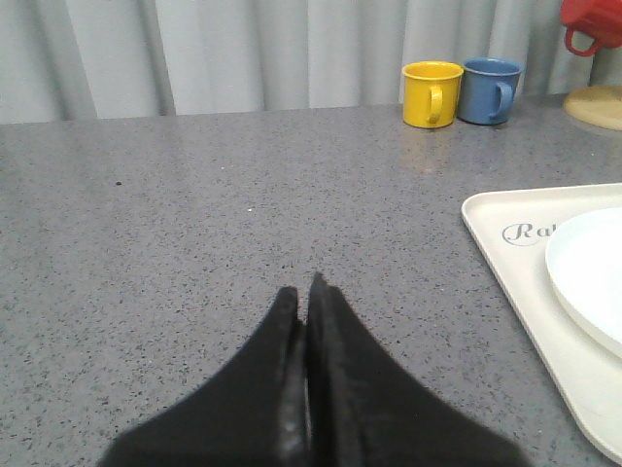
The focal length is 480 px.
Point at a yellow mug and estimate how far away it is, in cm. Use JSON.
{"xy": [431, 82], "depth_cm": 58.5}
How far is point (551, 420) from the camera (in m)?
0.267
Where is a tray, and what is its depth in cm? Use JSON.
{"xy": [510, 224], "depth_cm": 42.4}
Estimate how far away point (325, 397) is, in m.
0.086
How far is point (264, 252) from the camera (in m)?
0.409
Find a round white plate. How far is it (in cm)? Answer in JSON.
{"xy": [584, 248], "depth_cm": 38.0}
